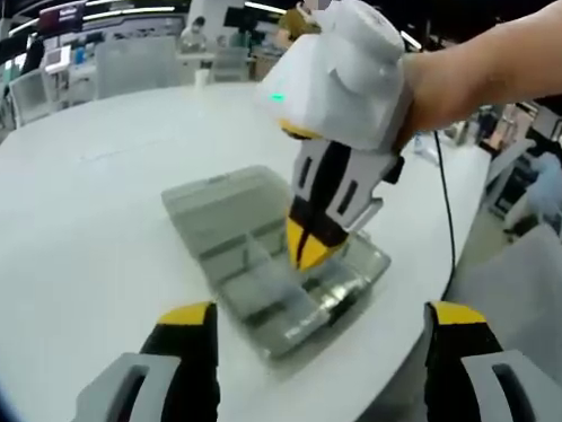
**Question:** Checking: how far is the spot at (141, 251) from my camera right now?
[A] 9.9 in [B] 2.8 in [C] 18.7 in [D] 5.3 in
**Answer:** [A] 9.9 in

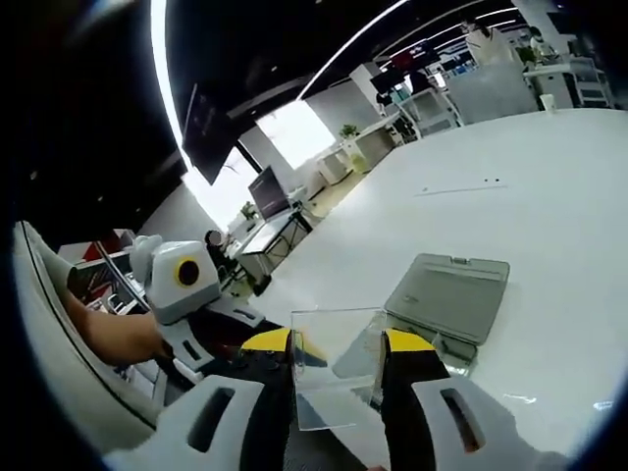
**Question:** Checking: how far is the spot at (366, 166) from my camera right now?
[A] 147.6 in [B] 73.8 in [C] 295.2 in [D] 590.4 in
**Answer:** [A] 147.6 in

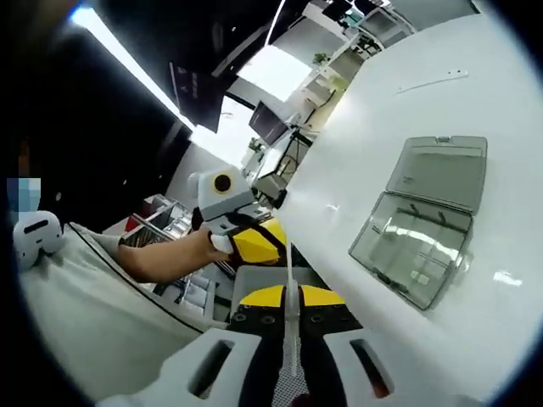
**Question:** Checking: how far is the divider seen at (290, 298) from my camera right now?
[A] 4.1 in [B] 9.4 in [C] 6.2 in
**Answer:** [A] 4.1 in

